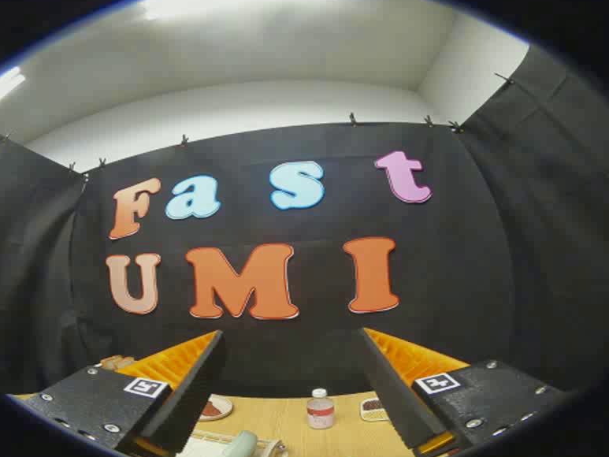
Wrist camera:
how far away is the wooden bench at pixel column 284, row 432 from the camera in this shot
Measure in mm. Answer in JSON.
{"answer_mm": 474}

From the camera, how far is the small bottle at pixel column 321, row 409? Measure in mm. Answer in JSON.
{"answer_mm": 479}

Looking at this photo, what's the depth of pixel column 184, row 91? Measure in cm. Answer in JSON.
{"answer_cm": 146}

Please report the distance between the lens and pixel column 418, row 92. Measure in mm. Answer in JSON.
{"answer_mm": 1711}

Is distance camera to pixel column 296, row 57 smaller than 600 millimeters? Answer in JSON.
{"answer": false}

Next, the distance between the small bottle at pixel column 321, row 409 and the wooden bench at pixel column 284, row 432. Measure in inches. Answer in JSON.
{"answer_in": 6}

